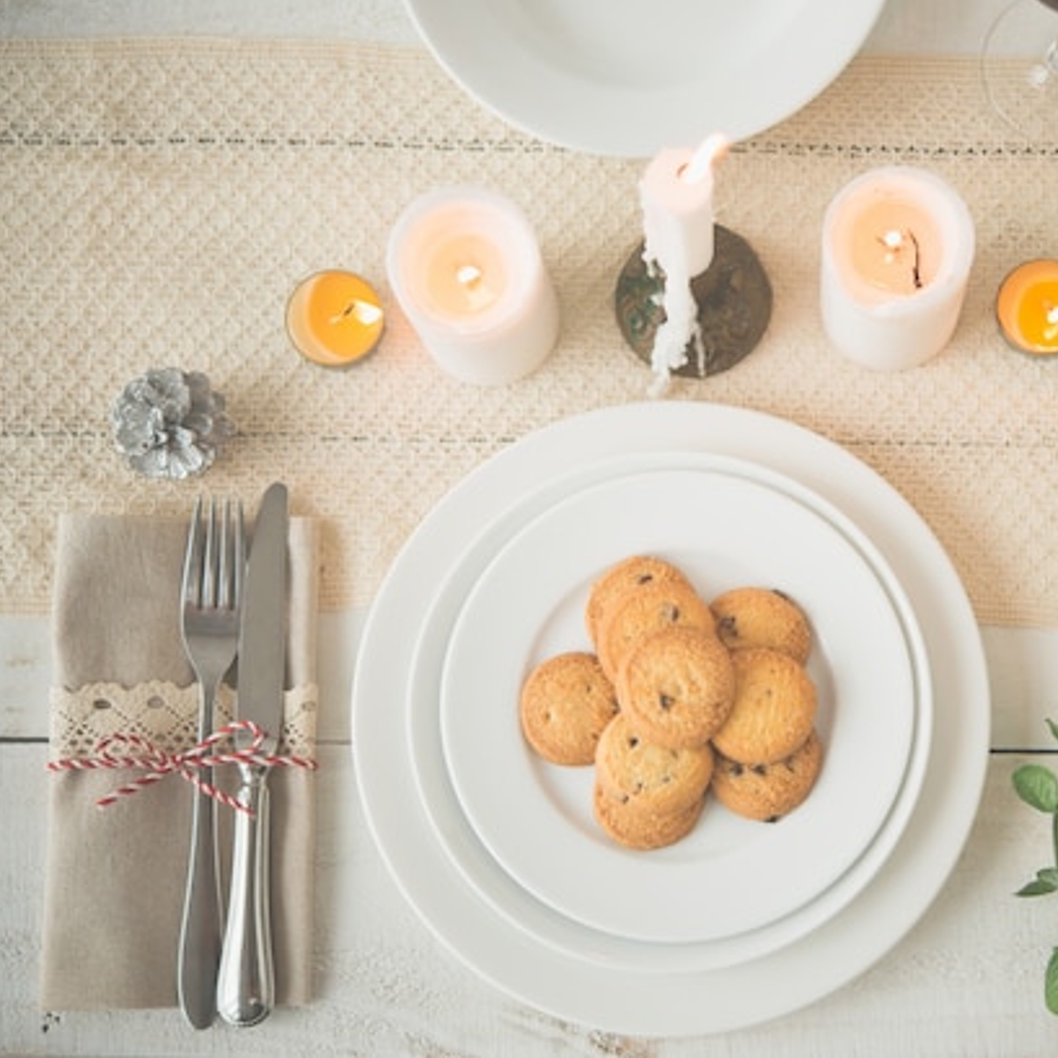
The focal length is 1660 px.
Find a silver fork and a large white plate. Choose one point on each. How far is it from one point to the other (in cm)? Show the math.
Silver fork: at (210, 666), depth ≈ 70.7 cm
Large white plate: at (420, 681), depth ≈ 69.1 cm
Offset across the image ≈ 9.2 cm
Depth offset = 70.7 − 69.1 = 1.6 cm
Distance = √(offset across the image² + depth offset²) = √(9.2² + 1.6²) = 9.3 cm
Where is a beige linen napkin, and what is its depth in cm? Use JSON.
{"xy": [151, 821], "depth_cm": 70.8}
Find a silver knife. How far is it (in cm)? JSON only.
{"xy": [254, 826], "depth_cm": 69.9}
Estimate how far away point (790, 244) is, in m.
0.753
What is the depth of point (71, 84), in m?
0.755
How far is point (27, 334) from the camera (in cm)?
74.6
